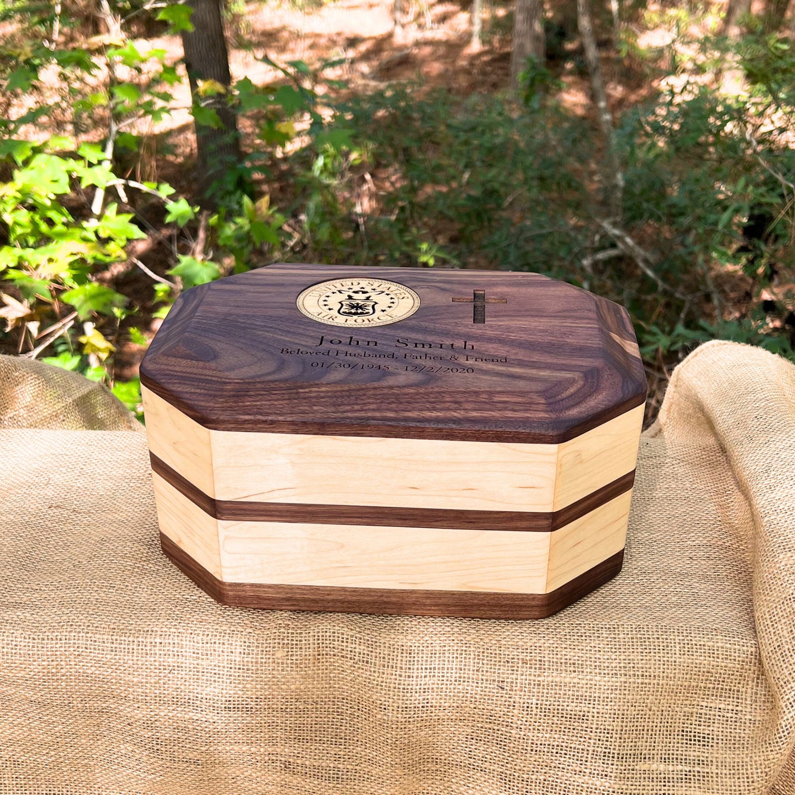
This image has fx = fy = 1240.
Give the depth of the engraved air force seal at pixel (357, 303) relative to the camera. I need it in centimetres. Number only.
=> 77.6
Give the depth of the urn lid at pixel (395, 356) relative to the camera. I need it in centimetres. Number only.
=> 71.1
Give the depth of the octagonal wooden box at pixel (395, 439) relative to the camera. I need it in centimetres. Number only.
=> 66.7
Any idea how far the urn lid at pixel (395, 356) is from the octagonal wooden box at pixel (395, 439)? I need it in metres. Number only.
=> 0.064
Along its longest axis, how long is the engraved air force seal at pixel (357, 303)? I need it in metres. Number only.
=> 0.077
